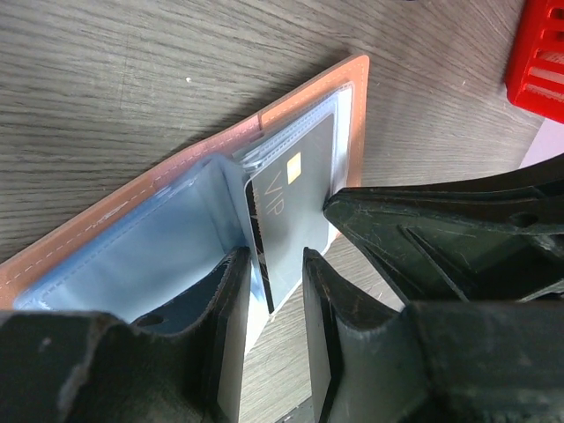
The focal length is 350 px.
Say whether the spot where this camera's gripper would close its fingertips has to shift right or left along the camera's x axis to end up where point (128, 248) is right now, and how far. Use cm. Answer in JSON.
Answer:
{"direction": "left", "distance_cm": 4.6}

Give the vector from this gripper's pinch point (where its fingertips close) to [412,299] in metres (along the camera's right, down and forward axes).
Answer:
(0.063, 0.021, 0.010)

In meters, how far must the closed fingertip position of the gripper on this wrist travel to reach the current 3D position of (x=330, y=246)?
0.072

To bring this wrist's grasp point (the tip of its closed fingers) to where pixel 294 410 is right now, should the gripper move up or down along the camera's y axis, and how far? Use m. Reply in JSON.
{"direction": "down", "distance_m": 0.156}

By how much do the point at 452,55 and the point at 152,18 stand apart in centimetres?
19.3

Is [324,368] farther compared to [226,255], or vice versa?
[226,255]

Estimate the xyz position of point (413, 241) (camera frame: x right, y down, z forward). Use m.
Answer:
(0.057, 0.012, 0.149)

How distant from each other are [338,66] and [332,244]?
0.109m

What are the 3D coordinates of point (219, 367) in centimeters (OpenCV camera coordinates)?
(-1.3, 3.3, 7.3)

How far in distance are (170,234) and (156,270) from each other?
14 mm

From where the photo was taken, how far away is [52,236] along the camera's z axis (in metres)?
0.095

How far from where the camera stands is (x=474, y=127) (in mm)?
302

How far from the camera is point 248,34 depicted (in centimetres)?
11.0

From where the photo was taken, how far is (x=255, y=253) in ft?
0.463

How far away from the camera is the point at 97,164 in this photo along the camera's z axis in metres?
0.096

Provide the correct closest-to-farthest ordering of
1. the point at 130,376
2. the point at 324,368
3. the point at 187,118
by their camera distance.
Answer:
1. the point at 130,376
2. the point at 324,368
3. the point at 187,118

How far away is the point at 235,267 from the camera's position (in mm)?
117

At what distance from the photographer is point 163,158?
109 mm

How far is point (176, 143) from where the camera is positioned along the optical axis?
0.110 metres

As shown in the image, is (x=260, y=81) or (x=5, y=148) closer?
(x=5, y=148)

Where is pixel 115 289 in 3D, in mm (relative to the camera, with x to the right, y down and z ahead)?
(-54, 25, 112)

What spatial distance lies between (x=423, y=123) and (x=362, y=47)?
3.80 inches

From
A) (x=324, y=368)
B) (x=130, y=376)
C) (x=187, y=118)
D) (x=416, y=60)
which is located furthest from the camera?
(x=416, y=60)

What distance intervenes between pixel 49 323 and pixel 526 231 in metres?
0.139

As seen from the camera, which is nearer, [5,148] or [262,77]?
[5,148]

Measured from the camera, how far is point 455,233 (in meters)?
0.140

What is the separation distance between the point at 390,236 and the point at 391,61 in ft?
0.290
